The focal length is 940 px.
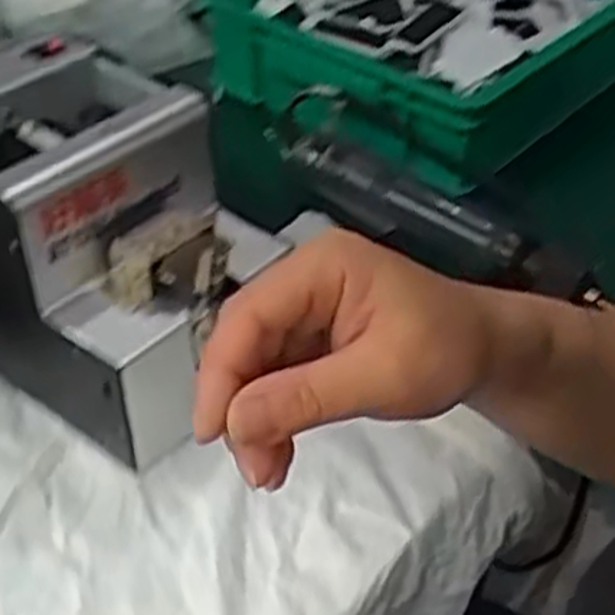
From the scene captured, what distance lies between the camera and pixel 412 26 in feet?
2.45

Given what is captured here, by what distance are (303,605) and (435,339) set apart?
16.4 centimetres

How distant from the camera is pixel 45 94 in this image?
51.3 centimetres

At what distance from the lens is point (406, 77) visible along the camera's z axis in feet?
2.31

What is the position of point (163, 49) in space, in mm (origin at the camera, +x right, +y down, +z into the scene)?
(-120, -216, 815)

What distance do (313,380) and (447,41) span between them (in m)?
0.49

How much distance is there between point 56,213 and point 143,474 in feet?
0.45

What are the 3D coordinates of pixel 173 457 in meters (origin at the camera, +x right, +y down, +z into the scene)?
(-0.070, 0.078, 0.493)

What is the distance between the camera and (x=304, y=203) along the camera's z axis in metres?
0.62

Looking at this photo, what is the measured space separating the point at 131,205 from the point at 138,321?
0.190ft

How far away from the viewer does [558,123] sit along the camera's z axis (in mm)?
730

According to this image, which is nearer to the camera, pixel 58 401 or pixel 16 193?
pixel 16 193

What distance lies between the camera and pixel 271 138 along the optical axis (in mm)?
689

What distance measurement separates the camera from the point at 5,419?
500 mm

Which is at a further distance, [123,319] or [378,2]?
[378,2]

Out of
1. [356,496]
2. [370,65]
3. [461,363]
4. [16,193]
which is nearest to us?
[461,363]

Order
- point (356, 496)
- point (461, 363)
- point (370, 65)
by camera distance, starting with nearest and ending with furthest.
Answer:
point (461, 363), point (356, 496), point (370, 65)

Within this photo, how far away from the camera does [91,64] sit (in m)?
0.52

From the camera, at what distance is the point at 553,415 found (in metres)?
0.40

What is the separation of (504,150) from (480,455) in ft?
0.96

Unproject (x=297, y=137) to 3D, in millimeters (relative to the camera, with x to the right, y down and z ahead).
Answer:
(-7, -120, 678)

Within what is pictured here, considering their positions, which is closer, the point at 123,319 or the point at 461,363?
the point at 461,363

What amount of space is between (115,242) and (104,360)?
0.06m
